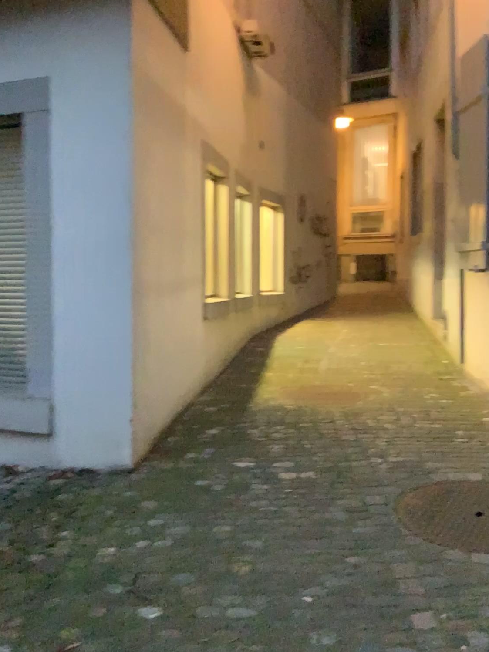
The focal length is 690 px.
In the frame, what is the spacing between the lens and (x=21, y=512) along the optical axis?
342cm

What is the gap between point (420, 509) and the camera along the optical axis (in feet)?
10.7

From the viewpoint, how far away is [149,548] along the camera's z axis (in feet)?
9.75

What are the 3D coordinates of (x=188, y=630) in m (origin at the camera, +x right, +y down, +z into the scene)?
(-0.19, 1.03, 2.41)

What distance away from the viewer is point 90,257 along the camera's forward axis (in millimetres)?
3881

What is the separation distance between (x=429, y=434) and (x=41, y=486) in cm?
229

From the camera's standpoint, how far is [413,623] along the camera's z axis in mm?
2415

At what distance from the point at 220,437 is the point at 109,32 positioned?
98.2 inches

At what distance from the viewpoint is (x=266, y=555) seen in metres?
2.89

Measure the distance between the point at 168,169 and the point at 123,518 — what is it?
2.29m

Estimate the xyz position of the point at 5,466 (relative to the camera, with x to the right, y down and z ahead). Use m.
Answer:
(-1.43, 0.84, 4.16)

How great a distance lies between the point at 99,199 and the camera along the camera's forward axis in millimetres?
3830

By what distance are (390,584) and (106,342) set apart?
1.98 m

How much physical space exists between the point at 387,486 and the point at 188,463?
1118mm

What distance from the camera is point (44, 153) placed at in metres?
4.00

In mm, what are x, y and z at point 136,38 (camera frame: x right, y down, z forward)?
(-654, -1732, 4096)

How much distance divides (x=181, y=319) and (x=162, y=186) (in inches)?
36.2

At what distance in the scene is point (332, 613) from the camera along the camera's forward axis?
248 cm
